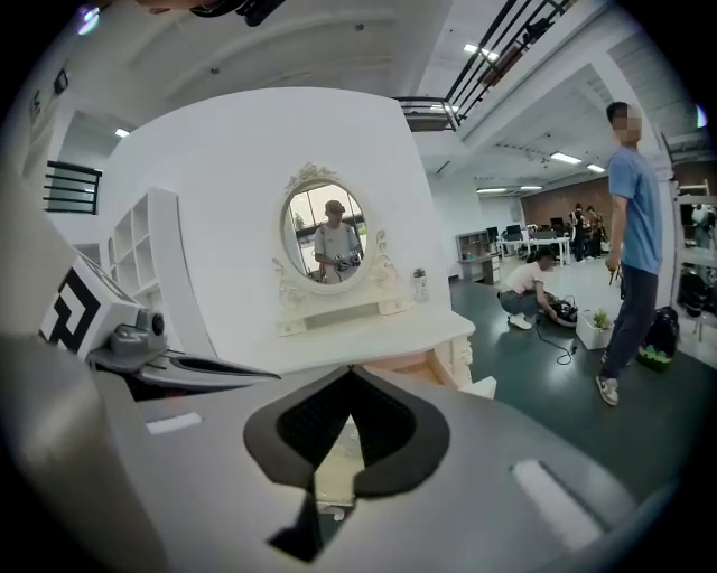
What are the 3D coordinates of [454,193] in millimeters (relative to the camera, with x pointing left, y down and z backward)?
(-2283, -2088, -3321)

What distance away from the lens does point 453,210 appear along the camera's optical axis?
337.8cm

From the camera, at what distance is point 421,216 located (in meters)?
0.866

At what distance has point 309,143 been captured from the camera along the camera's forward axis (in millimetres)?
773

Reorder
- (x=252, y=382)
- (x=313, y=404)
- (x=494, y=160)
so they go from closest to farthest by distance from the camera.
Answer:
(x=313, y=404) → (x=252, y=382) → (x=494, y=160)

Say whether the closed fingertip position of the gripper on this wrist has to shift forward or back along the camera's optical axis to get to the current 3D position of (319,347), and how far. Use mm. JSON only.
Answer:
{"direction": "forward", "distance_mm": 540}

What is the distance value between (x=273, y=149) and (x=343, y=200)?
1.753 ft

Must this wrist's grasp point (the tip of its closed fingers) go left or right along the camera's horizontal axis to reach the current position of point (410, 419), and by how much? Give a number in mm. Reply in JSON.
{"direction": "right", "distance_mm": 28}

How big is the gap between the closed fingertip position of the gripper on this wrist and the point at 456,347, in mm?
597

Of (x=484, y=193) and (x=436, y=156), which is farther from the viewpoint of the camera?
(x=484, y=193)

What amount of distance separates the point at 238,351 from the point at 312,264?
0.818m

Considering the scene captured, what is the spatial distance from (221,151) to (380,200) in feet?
3.611

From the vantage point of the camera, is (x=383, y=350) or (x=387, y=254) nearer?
(x=383, y=350)

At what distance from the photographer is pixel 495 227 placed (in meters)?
3.915

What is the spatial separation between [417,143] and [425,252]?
233.9cm

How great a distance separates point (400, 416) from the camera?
59mm

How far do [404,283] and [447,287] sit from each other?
0.273 m

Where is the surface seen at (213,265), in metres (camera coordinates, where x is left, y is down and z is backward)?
(0.906, -0.111, -0.893)

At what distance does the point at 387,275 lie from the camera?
0.881 m

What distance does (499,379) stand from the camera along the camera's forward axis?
3.055 ft

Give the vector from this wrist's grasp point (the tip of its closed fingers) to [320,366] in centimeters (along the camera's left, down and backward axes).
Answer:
(11.0, 23.0, -42.7)

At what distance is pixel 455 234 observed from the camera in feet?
11.309

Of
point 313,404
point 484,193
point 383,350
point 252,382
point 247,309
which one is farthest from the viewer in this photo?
point 484,193

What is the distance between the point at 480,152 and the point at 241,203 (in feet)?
11.291

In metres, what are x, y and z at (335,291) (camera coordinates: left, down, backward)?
(0.107, 0.045, -0.898)

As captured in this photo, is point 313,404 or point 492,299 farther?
point 492,299

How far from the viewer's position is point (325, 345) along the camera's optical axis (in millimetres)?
652
